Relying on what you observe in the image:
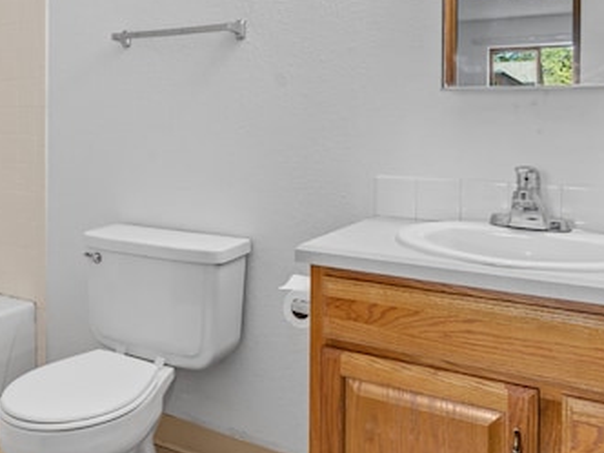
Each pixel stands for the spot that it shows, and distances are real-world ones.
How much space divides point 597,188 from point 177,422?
145 cm

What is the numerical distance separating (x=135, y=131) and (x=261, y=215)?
1.80 ft

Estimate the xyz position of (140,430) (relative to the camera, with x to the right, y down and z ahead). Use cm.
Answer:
(-42, 52, 166)

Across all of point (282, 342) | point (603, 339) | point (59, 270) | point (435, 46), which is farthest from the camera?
point (59, 270)

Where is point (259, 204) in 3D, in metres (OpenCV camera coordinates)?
(-0.13, -0.07, 1.91)

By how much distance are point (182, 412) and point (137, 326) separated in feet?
1.33

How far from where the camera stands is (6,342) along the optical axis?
7.45 ft

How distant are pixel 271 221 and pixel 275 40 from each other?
1.76 feet

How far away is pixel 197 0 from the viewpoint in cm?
192

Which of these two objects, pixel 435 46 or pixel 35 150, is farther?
pixel 35 150

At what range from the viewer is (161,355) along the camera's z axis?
1.89 meters

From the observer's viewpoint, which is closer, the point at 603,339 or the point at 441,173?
the point at 603,339

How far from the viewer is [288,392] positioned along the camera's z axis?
6.41 ft

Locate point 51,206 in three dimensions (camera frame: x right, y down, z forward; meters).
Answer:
(-0.94, -0.07, 2.28)

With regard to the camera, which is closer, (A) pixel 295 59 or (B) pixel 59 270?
(A) pixel 295 59

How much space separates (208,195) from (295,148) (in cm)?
34

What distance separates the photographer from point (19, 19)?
2.24m

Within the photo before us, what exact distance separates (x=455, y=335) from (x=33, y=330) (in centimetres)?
174

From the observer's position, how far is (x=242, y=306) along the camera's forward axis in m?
1.96

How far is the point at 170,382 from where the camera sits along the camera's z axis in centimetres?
183

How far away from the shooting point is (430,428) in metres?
1.28

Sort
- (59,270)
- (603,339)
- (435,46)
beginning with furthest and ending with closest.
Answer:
(59,270)
(435,46)
(603,339)

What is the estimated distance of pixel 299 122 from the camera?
182 centimetres
